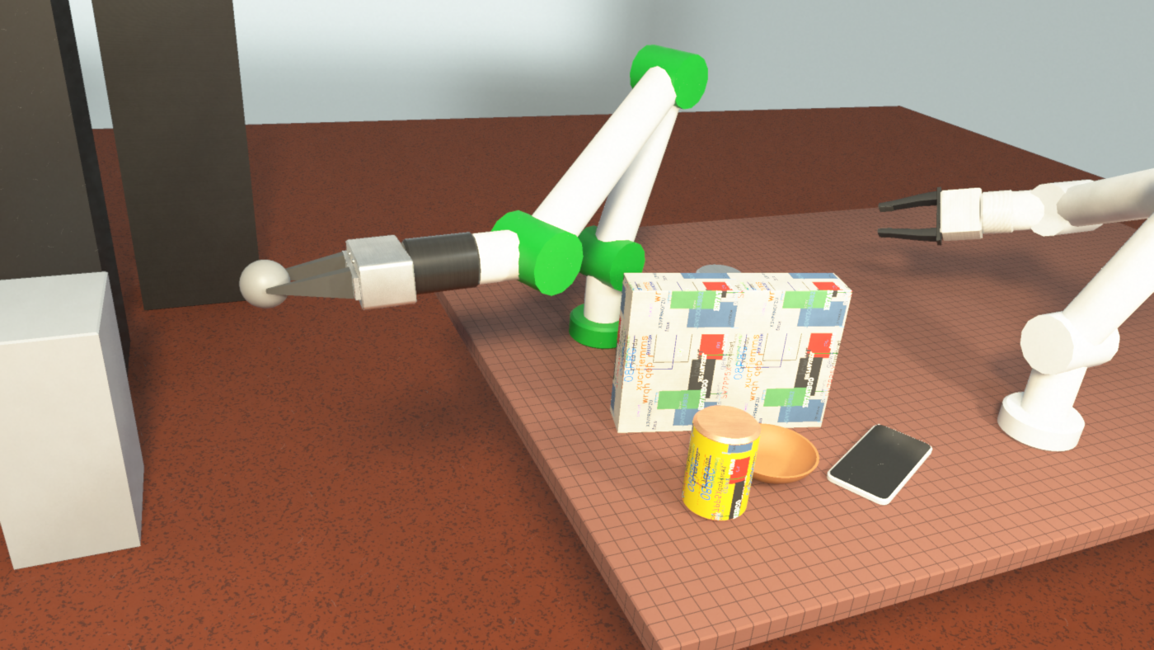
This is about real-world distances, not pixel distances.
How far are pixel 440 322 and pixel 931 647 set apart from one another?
71.63 inches

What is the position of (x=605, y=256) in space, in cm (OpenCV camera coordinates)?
(4.1, -9.7, 125.5)

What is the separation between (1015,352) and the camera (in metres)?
1.402

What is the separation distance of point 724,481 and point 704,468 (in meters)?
0.025

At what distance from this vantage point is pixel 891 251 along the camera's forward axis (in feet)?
5.817

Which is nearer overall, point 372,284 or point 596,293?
point 372,284

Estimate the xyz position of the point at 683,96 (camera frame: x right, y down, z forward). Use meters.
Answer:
(0.148, -0.317, 1.220)

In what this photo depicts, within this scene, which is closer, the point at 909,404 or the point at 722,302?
the point at 722,302

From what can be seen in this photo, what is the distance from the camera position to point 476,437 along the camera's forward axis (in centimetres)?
242.4

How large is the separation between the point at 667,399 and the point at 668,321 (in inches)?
4.38

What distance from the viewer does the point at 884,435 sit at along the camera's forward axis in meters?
1.141

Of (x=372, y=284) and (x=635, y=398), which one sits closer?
(x=372, y=284)

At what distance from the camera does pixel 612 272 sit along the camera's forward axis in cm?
125.5

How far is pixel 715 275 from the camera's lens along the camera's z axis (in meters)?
1.089

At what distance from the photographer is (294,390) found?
257.3 cm

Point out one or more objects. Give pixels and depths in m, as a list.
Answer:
- box (726, 347): 1.085 m
- phone (879, 463): 1.083 m

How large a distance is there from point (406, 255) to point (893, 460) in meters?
0.643

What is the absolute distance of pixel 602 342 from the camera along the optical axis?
4.290 ft
